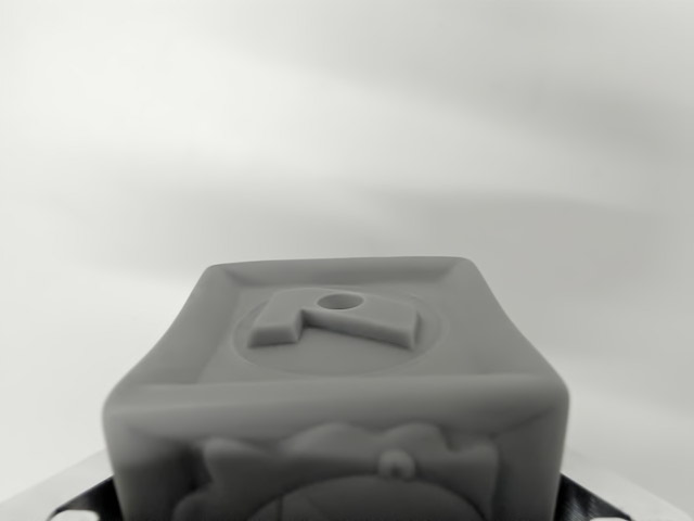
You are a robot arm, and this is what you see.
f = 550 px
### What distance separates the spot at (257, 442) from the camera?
69 millimeters

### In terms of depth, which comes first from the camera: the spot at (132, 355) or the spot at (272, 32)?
the spot at (272, 32)

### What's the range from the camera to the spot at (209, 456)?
70 millimeters

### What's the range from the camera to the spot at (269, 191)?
197 millimeters

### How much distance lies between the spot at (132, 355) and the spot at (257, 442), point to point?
165 millimeters

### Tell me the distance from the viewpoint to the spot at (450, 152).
192 millimeters

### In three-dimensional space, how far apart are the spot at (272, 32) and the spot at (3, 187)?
112 millimeters

